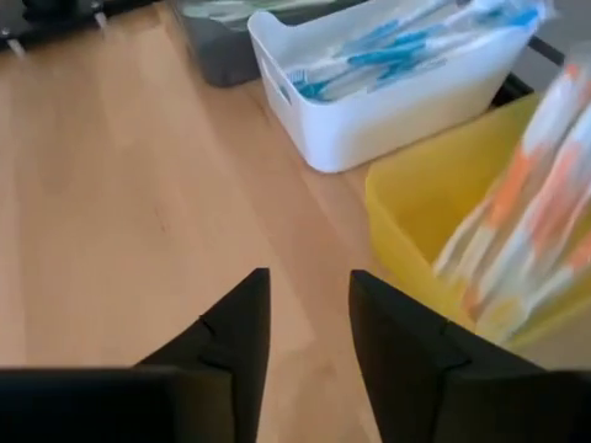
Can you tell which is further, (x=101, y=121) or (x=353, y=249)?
(x=101, y=121)

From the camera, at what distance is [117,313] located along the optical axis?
279mm

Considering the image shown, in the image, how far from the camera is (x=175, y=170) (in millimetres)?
349

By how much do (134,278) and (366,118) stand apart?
0.208 m

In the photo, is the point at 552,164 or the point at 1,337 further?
the point at 1,337

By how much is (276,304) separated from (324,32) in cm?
24.4

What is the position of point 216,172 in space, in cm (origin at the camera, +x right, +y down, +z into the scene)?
(-6.9, -4.2, 34.5)

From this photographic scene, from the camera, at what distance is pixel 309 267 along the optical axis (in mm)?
291

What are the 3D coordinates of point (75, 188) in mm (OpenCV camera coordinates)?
(-195, -29, 344)

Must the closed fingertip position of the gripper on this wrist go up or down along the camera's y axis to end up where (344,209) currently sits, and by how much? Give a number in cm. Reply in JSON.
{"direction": "up", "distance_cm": 2.7}

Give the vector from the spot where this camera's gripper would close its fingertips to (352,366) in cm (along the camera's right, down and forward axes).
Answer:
(3.0, 7.3, 14.3)

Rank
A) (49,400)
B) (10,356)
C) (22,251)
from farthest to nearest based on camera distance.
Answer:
(22,251) → (10,356) → (49,400)

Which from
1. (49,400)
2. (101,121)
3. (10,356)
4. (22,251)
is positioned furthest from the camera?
(101,121)

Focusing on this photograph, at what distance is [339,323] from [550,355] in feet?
0.424

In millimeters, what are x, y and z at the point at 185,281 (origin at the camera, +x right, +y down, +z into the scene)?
(-81, 44, 290)

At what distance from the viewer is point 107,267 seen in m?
0.300

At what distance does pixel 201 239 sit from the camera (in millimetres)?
309

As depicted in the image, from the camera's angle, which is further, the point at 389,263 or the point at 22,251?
the point at 22,251

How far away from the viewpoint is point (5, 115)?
1.331 ft

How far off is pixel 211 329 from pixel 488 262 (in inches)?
8.69

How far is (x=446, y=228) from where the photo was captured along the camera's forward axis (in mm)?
300

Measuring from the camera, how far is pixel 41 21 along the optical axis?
464mm

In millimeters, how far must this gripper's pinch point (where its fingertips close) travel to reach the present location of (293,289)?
176

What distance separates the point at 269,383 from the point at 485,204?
18.1 centimetres

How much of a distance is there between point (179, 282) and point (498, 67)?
290 millimetres

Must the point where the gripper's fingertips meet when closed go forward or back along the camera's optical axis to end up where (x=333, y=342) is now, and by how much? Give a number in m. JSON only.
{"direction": "forward", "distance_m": 0.152}

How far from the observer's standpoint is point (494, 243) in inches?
9.86
